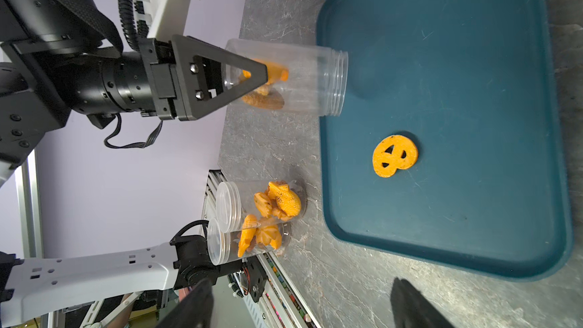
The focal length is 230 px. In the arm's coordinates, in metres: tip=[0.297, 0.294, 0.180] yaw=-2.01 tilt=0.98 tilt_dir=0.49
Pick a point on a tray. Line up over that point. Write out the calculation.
Tray: at (443, 37)
Where the gripper would land: (445, 235)
Gap right in the picture ≈ 0.003 m
Gap up in the picture ≈ 0.168 m
Picture right, in the arm's axes = (cos(yaw), sin(yaw)) = (cos(-2.01), sin(-2.01)) = (-0.425, -0.905)
Picture up, in the arm's axes = (-sin(yaw), cos(yaw)) = (0.905, -0.425)
Move = gap right · picture right + gap up · picture up = 0.003 · (-0.425, -0.905) + 0.168 · (0.905, -0.425) = (0.151, -0.074) m
Goal = tip + move = (0.297, 0.294) + (0.151, -0.074) = (0.448, 0.220) m
Distance to move = √(0.151² + (-0.074)²) = 0.168 m
Lined up to begin with (within 0.02 m)? 0.168 ≥ 0.02, so no
